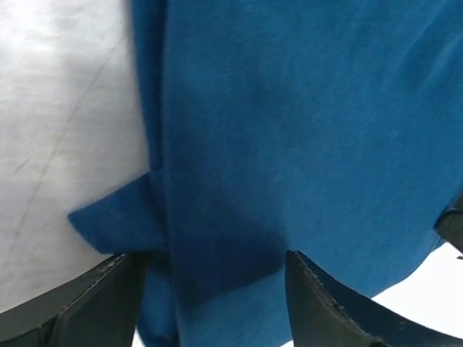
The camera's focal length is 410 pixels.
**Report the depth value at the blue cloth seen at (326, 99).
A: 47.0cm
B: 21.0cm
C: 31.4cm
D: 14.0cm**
D: 14.0cm

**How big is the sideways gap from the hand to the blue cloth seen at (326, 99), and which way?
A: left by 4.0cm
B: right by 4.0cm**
B: right by 4.0cm

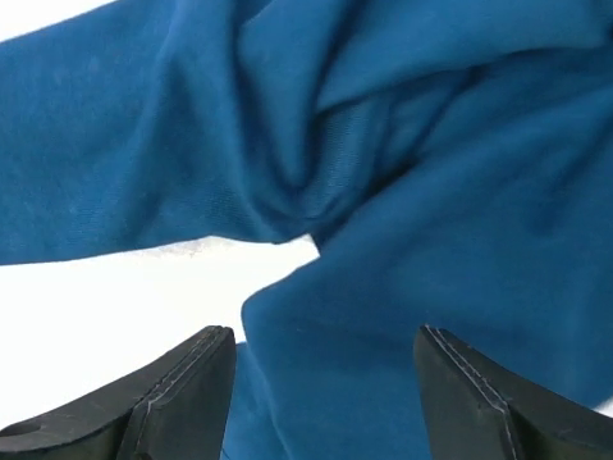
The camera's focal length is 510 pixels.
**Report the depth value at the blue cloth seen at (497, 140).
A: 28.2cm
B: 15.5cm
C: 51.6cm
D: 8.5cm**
B: 15.5cm

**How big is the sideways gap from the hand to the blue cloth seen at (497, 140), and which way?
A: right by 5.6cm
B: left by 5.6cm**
A: right by 5.6cm

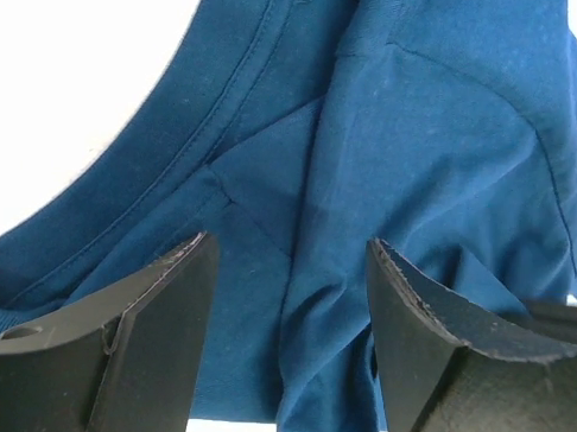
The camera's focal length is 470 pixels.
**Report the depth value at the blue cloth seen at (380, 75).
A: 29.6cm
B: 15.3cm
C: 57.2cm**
B: 15.3cm

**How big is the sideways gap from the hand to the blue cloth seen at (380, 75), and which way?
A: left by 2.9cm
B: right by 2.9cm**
B: right by 2.9cm

